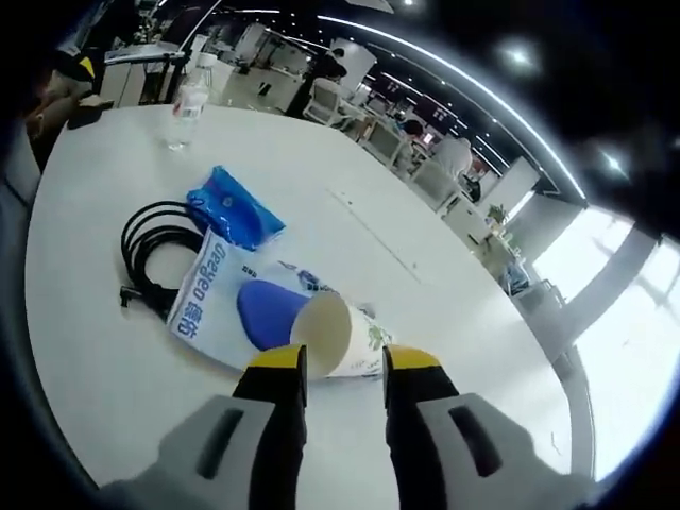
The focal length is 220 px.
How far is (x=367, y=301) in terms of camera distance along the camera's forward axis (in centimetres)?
30.8

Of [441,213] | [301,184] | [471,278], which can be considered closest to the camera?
[301,184]

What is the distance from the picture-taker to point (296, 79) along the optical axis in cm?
331.6

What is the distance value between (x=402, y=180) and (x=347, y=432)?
2.250 m

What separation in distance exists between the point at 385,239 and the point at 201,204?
0.355 meters

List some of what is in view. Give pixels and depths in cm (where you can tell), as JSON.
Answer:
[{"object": "white table", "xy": [95, 383]}, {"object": "clear bottle", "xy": [190, 106]}, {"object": "blue pack", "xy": [233, 207], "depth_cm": 25.2}, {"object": "paper cup", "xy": [338, 336], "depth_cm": 15.1}, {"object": "coiled black cable", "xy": [149, 250]}, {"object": "white printed pack", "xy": [206, 307], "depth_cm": 15.4}]

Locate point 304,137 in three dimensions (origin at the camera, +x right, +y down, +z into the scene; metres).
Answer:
(-0.130, -0.374, 0.669)

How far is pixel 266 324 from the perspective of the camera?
181 millimetres

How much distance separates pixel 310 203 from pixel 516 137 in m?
5.292

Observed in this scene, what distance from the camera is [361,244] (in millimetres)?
402

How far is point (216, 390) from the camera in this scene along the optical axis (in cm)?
13.2

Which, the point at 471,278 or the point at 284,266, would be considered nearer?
the point at 284,266

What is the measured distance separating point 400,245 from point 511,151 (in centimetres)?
573.2

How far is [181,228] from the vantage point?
0.668 feet

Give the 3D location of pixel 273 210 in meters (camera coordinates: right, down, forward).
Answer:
(-0.108, -0.061, 0.331)

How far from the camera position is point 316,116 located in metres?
2.559

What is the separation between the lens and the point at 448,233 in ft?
2.770

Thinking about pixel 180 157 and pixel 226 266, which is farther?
pixel 180 157
